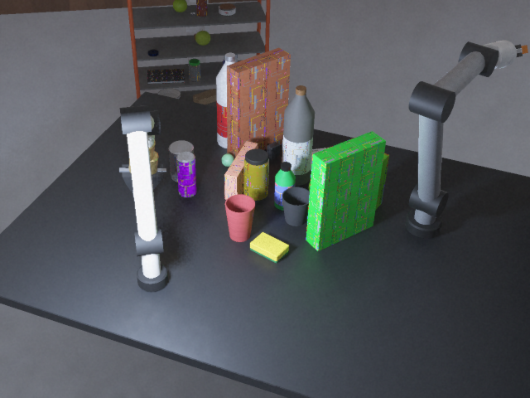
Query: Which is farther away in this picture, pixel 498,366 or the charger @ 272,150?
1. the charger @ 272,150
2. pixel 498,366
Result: 1
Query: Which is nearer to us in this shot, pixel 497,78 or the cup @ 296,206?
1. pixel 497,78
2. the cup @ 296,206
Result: 2
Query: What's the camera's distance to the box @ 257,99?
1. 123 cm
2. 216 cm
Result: 2
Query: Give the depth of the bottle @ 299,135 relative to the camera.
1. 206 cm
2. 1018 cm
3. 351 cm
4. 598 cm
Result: 1
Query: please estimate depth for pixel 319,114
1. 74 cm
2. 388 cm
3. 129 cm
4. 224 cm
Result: 2
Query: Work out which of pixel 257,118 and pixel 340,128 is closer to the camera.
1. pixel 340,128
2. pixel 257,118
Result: 2
